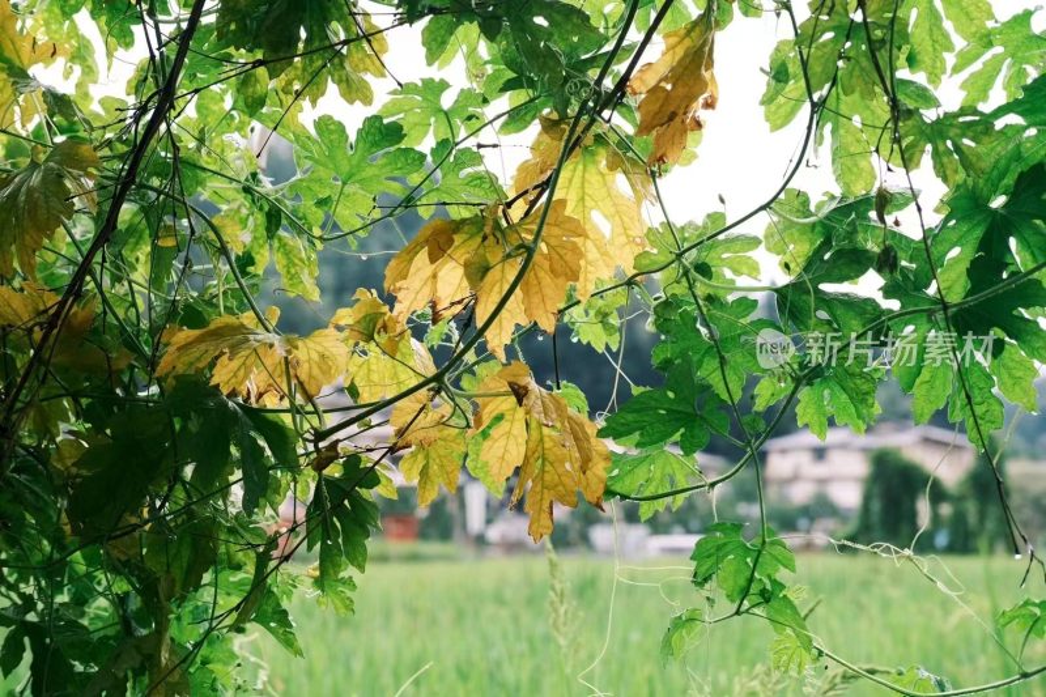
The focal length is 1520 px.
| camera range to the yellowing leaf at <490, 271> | 89.6 cm. |
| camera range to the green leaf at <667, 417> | 100.8 cm. |
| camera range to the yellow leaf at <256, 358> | 96.4 cm. |
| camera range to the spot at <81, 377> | 103.6 cm. |
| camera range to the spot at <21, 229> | 90.8 cm. |
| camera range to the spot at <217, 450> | 92.8 cm. |
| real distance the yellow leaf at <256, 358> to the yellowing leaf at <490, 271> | 17.3 cm. |
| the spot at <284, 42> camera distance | 92.9 cm. |
